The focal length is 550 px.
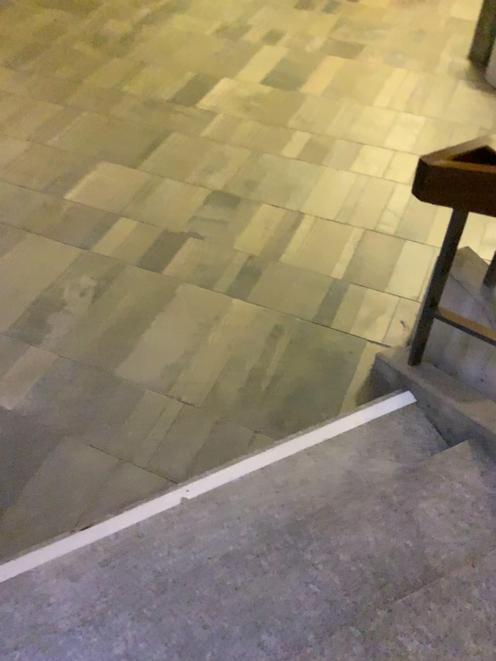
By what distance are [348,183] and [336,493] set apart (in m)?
1.91

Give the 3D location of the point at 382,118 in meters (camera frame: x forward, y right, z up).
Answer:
(3.49, 0.86, 1.31)

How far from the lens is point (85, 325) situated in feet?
7.97

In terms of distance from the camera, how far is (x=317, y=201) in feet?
9.73

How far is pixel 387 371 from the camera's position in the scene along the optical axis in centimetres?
219

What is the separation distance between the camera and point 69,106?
3.69 meters

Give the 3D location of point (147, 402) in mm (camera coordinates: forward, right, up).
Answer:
(2158, -392, -312)

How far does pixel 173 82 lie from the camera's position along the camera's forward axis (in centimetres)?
388

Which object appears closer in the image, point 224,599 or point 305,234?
point 224,599

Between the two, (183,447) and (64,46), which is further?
(64,46)

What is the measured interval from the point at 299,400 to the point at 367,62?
2.98m

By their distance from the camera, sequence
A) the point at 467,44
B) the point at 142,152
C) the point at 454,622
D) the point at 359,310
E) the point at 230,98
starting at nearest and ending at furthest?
1. the point at 454,622
2. the point at 359,310
3. the point at 142,152
4. the point at 230,98
5. the point at 467,44

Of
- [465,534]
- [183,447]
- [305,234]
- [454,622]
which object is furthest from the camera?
[305,234]

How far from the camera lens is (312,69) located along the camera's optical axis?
3957mm

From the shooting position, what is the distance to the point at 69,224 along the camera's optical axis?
2.88 m

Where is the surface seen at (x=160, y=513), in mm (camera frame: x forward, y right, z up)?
(1737, -275, -603)

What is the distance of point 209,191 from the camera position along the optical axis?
120 inches

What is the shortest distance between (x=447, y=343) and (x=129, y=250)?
157 cm

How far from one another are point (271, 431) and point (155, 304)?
0.83m

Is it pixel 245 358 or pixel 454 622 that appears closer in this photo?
pixel 454 622

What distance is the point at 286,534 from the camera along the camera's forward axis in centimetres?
154

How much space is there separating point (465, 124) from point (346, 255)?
4.82ft

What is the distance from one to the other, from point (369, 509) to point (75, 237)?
2.01 metres
